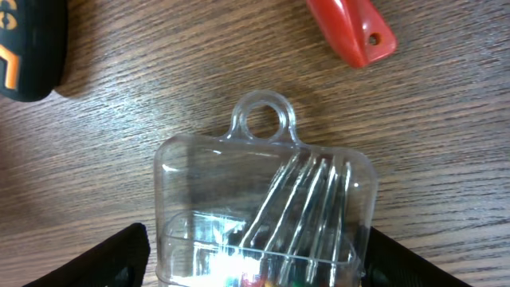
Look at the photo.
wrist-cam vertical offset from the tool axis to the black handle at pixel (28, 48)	Up by 64 mm.
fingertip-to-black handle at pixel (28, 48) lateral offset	Left by 77 mm.
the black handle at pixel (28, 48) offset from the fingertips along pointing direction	21 mm.
